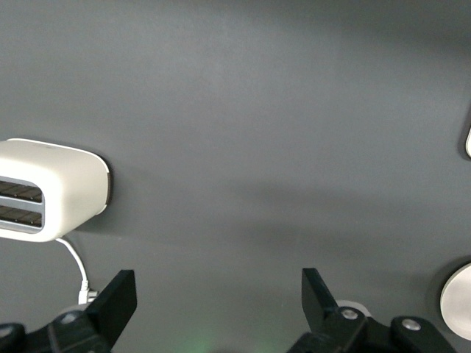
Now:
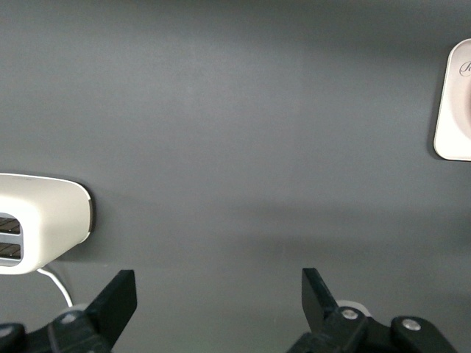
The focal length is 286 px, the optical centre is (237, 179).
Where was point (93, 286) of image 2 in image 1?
[106, 257]
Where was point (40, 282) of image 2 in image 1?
[57, 250]
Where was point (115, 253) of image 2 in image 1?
[130, 227]
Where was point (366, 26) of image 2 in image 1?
[412, 11]
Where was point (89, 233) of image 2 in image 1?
[106, 206]
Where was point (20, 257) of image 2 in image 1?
[41, 225]
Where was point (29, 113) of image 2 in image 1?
[50, 79]
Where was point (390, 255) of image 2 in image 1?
[404, 252]
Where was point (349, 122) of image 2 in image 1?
[380, 114]
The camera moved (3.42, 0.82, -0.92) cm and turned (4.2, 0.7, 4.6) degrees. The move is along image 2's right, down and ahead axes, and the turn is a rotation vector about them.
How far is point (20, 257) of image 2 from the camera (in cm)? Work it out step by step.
Same point in image 1: (41, 225)
Lens distortion: small
Corrected for the turn = (41, 225) rotated by (-4.2, -0.7, -4.6) degrees = (38, 264)
Parallax in x = 38 − 20 = 18 px
Pixels from centre = 38 − 237 = -199 px
Depth = (focal length × move right − pixels from centre × move ahead) / parallax = (286 × 3.42 − (-199) × (-0.92)) / 18 = (978.12 − 183.08) / 18 = 795.04 / 18 = 44.2 cm
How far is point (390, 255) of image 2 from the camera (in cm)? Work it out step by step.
Same point in image 1: (404, 252)
Lens distortion: small
Corrected for the turn = (404, 252) rotated by (-4.2, -0.7, -4.6) degrees = (409, 260)
Parallax in x = 409 − 390 = 19 px
Pixels from centre = 409 − 237 = 172 px
Depth = (focal length × move right − pixels from centre × move ahead) / parallax = (286 × 3.42 − 172 × (-0.92)) / 19 = (978.12 − (-158.24)) / 19 = 1136.36 / 19 = 59.8 cm
